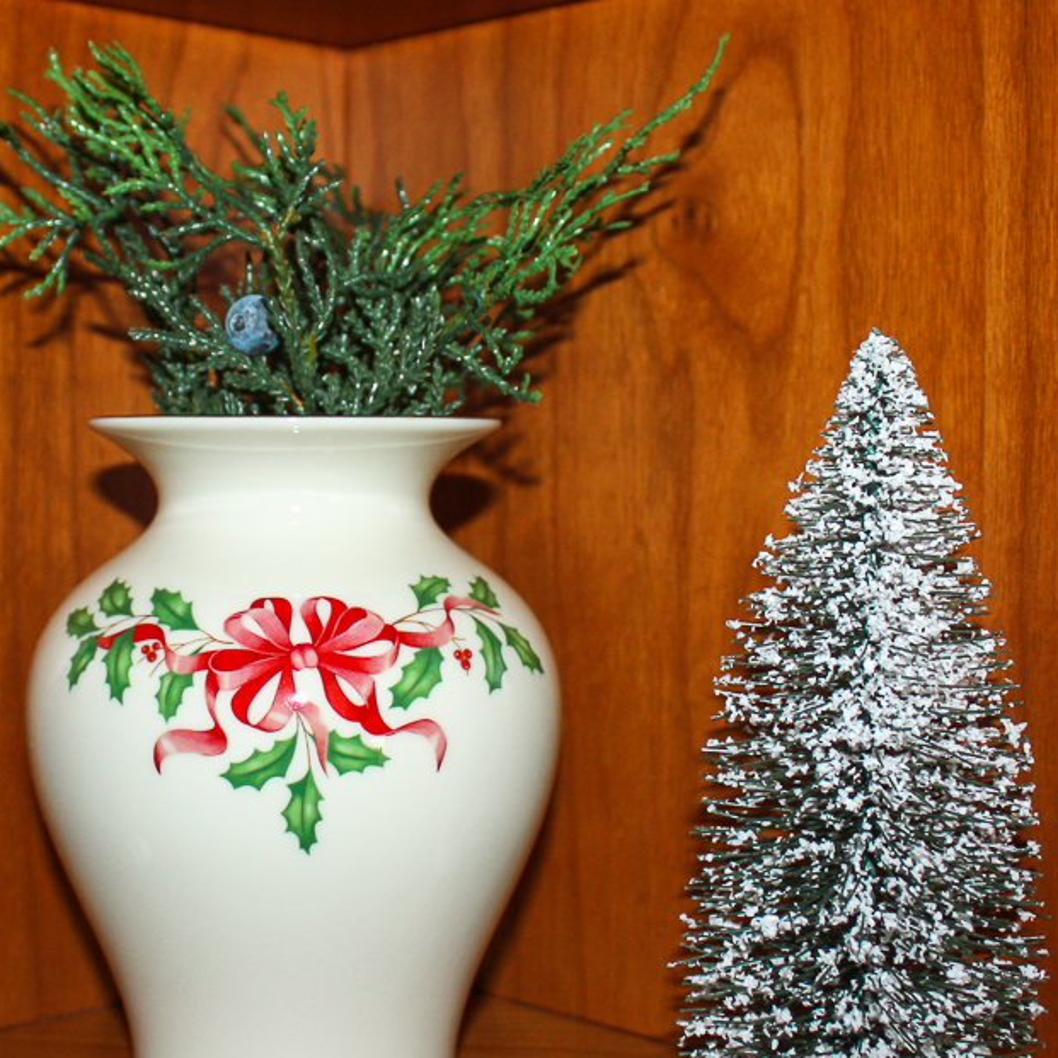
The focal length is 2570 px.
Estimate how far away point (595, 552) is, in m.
0.716
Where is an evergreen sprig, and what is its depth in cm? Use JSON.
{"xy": [276, 239], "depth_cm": 65.8}
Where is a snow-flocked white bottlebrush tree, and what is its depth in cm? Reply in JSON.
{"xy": [866, 815], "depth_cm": 58.9}
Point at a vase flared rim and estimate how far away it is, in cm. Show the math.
Pixel: (293, 433)
Edge pixels: (92, 426), (491, 430)
Apparent size = sqrt((491 - 92)**2 + (430 - 426)**2) = 399 px
True size ~ 9.7 cm
Depth = focal length * true size / apparent size = 2570 * 9.7 / 399 = 62.5 cm
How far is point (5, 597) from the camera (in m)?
0.719
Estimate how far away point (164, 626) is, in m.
0.619
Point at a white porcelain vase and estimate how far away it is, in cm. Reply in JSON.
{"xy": [293, 776], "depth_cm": 60.3}
